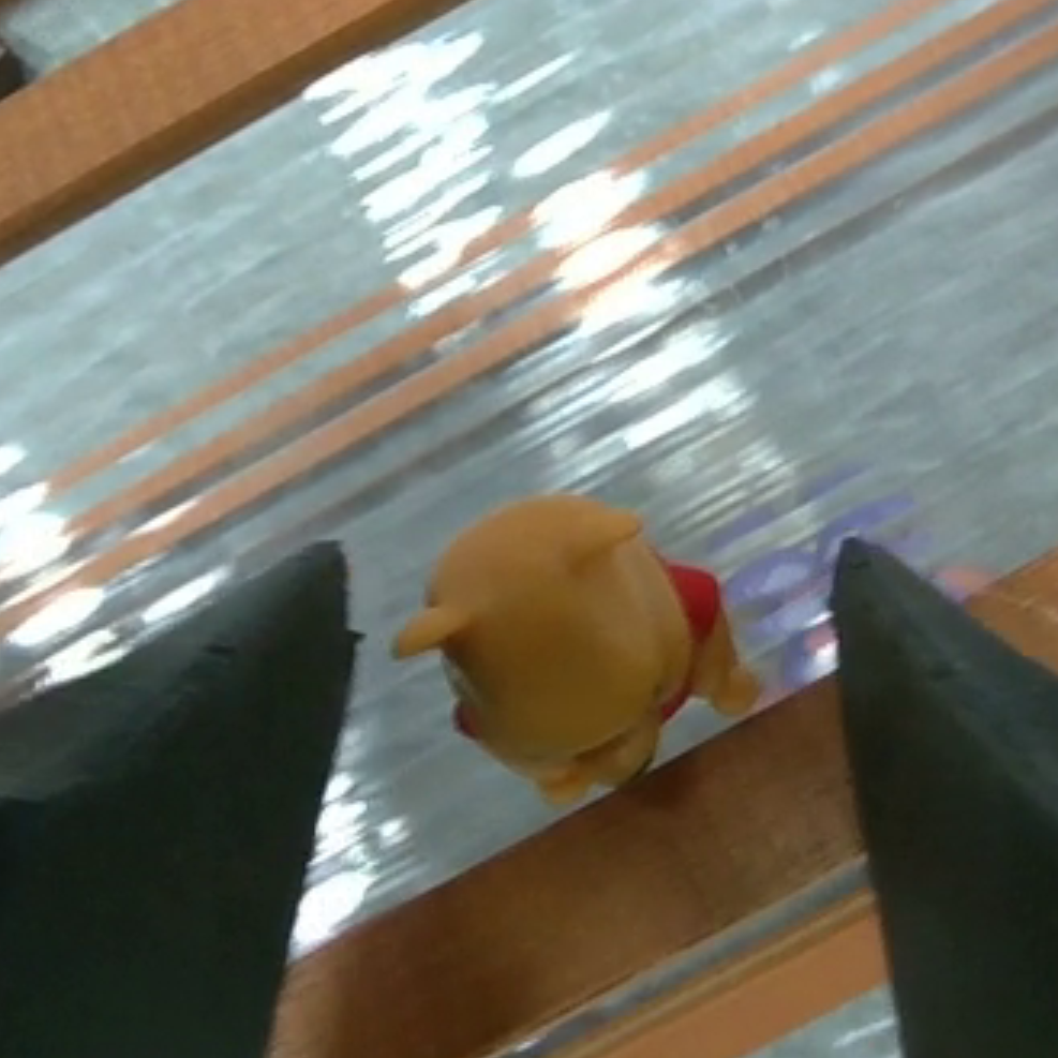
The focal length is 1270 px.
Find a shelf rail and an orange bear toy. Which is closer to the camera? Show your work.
Shelf rail: pixel (644, 844), depth ≈ 14.7 cm
Orange bear toy: pixel (564, 635), depth ≈ 12.5 cm
Comparison: 12.5 < 14.7
Closer: orange bear toy
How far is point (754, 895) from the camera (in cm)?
14.3
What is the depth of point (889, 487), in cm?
30.6
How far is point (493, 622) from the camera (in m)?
0.124
